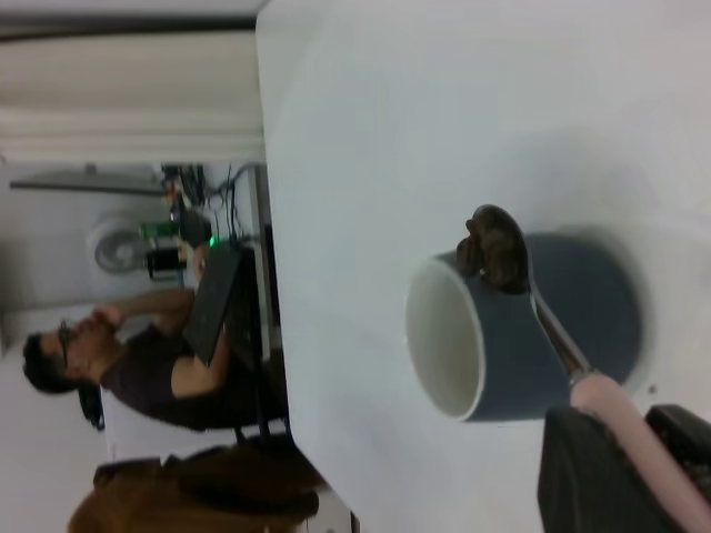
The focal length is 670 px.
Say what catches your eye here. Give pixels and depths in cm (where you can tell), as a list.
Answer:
- person [122, 366]: 192.8 cm
- pink handle [627, 439]
- grey cup [522, 333]: 28.9 cm

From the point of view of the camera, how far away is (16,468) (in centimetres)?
249.2

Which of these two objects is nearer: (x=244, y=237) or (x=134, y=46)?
(x=134, y=46)

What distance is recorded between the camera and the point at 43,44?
0.801 metres

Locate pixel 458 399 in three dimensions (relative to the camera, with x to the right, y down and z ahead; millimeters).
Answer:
(51, 60, 321)

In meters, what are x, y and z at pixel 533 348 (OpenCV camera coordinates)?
(0.079, 0.032, 0.291)

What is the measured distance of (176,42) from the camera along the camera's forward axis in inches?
33.17

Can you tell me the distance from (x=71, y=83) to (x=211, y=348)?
668 mm

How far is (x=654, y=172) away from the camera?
30.4 cm

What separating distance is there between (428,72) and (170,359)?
1574 millimetres

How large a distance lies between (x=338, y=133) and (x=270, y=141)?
243 mm

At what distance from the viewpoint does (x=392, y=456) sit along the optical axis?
625 mm

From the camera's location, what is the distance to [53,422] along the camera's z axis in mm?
2507

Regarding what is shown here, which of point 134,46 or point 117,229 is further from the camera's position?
point 117,229

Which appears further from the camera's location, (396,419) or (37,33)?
(37,33)

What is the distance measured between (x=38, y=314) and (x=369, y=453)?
224.9 cm

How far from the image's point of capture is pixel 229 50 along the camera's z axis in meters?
0.858

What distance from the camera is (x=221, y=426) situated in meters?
1.880
